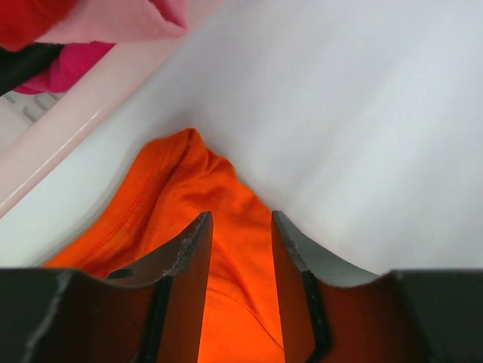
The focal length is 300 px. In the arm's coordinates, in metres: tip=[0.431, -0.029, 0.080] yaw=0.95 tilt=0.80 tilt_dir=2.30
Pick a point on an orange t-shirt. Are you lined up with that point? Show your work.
Orange t-shirt: at (176, 179)
Where the gripper would land if it went straight down: (224, 200)
Error right in the picture ≈ -0.031 m
Error up in the picture ≈ 0.016 m
Picture right, in the arm's axes = (cos(yaw), sin(yaw)) = (cos(0.95), sin(0.95)) = (0.582, 0.813)
Picture up, in the arm's axes = (-sin(yaw), cos(yaw)) = (-0.813, 0.582)
Move = error right * picture right + error up * picture up = -0.031 * (0.582, 0.813) + 0.016 * (-0.813, 0.582) = (-0.031, -0.016) m
Target = tip + move = (0.431, -0.029) + (-0.031, -0.016) = (0.400, -0.045) m
Distance to move = sqrt((-0.031)^2 + (-0.016)^2) = 0.035 m
Lined up (within 0.02 m)? 0.035 >= 0.02, so no
